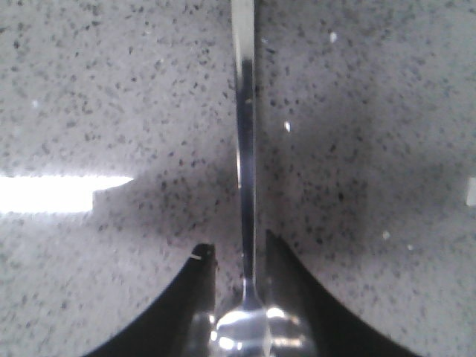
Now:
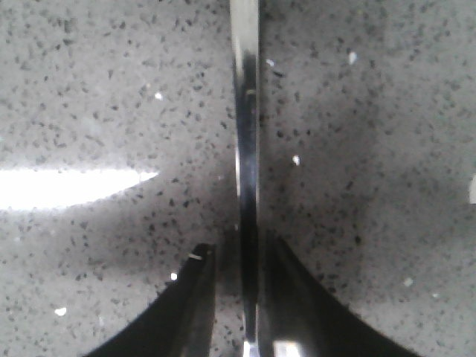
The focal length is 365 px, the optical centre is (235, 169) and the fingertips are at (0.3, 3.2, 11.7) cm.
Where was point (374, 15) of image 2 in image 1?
[350, 1]
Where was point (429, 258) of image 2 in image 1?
[403, 213]
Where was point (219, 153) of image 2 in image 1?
[221, 119]
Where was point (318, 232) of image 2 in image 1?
[306, 189]
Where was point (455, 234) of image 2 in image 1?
[426, 192]
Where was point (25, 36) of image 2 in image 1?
[60, 18]
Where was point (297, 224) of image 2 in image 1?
[288, 182]
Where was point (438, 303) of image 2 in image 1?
[413, 255]
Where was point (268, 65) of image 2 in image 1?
[262, 43]
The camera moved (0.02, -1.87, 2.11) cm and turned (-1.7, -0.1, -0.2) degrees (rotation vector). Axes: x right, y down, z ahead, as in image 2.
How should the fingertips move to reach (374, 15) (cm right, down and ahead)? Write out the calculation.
Match in image 1: (350, 1)
Lens distortion: small
Without the rotation = (350, 1) rotated by (1.7, 0.1, 0.2) degrees = (353, -12)
Disparity in y = -12 - 15 = -27 px
Pixels from centre = -12 - 169 = -181 px
Depth = (focal length * move down - pixels from centre * move ahead) / disparity = (365 * (-1.87) - (-181) * 2.11) / (-27) = (-682.55 - (-381.91)) / (-27) = -300.64 / (-27) = 11.1 cm
Right of the camera = (x - centre x) * depth / focal length = (374 - 235) * 11.1 / 365 = 4.2 cm
Down from the camera = (y - centre y) * depth / focal length = (15 - 169) * 11.1 / 365 = -4.7 cm
Offset = (right, down, depth) - fingertips = (4.2, -4.7, 11.1) - (0.3, 3.2, 11.7) = (3.9, -7.9, -0.6) cm
Would closing now pinch that exact spot? no
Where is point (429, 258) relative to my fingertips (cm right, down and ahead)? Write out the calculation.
Match in image 1: (403, 213)
Lens distortion: small
Without the rotation = (403, 213) rotated by (1.7, 0.1, 0.2) degrees = (403, 203)
Disparity in y = 203 - 258 = -55 px
Pixels from centre = 203 - 169 = 34 px
Depth = (focal length * move down - pixels from centre * move ahead) / disparity = (365 * (-1.87) - 34 * 2.11) / (-55) = (-682.55 - 71.74) / (-55) = -754.29 / (-55) = 13.7 cm
Right of the camera = (x - centre x) * depth / focal length = (429 - 235) * 13.7 / 365 = 7.3 cm
Down from the camera = (y - centre y) * depth / focal length = (258 - 169) * 13.7 / 365 = 3.3 cm
Offset = (right, down, depth) - fingertips = (7.3, 3.3, 13.7) - (0.3, 3.2, 11.7) = (7.0, 0.1, 2.0) cm
Would closing now pinch that exact spot? no
